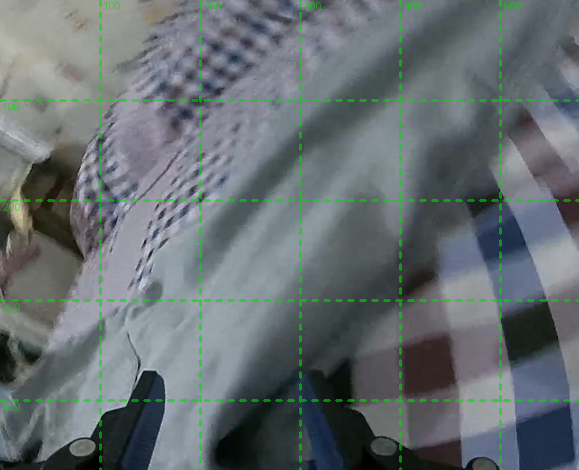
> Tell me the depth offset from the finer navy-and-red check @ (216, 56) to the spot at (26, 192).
0.552 m
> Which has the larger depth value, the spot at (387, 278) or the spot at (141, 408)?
The spot at (387, 278)
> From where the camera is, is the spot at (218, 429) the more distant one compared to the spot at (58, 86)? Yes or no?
No
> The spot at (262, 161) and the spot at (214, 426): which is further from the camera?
The spot at (262, 161)
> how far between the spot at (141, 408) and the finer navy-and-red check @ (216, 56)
0.815 m
